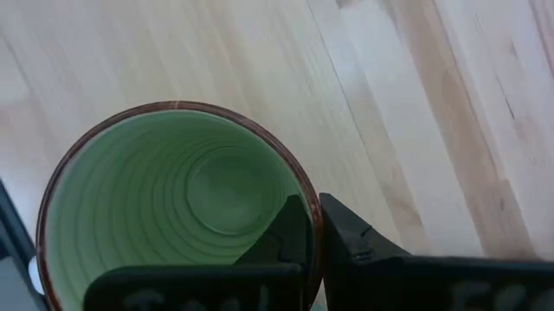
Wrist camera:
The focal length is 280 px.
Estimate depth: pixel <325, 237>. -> 3.3 inches
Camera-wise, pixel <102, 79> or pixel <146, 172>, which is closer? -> pixel <146, 172>
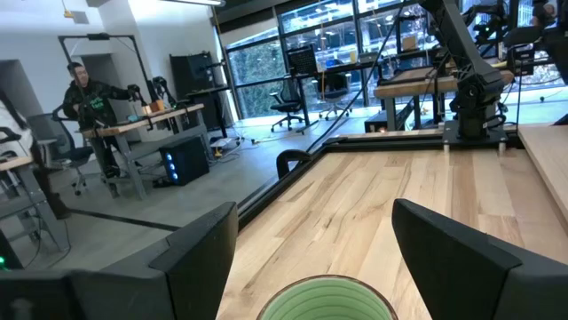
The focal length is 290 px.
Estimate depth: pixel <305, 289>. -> 8.0 inches
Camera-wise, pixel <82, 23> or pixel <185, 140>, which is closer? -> pixel <185, 140>
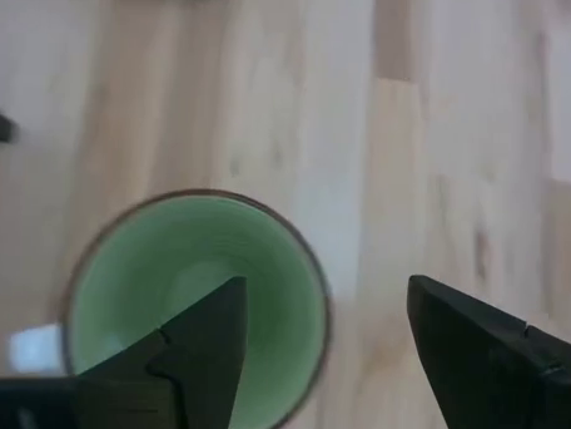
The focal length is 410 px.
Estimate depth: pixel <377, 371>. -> 9.4 inches
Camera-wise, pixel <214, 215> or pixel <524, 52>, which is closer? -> pixel <214, 215>
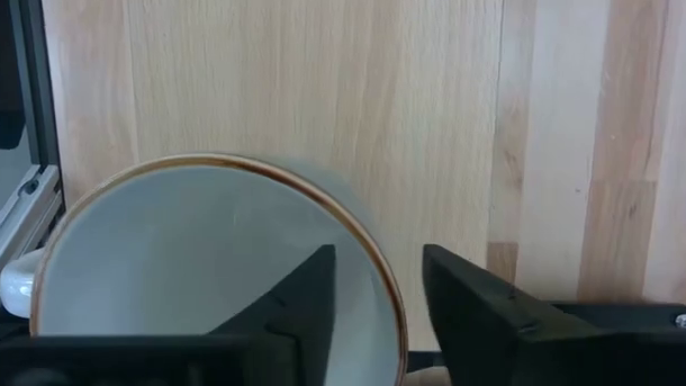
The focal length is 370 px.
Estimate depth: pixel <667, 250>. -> 9.5 inches
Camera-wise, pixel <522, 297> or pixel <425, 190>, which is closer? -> pixel <522, 297>
